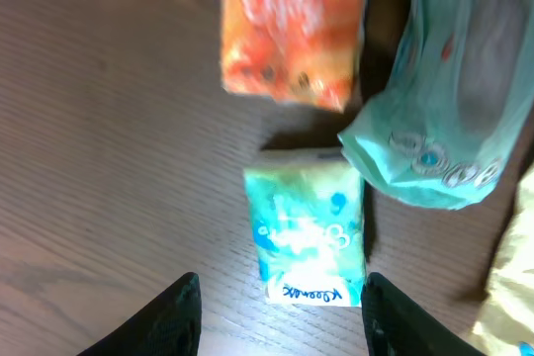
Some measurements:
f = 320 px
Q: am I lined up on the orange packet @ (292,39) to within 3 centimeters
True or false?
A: False
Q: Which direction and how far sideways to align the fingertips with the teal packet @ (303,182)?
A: Right: 1.1 centimeters
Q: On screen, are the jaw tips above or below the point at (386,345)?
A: Above
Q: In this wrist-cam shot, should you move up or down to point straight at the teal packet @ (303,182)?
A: Up
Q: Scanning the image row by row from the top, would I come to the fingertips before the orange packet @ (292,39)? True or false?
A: False
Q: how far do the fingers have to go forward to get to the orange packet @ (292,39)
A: 5.3 centimeters
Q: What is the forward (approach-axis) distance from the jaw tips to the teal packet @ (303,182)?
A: 4.7 centimeters
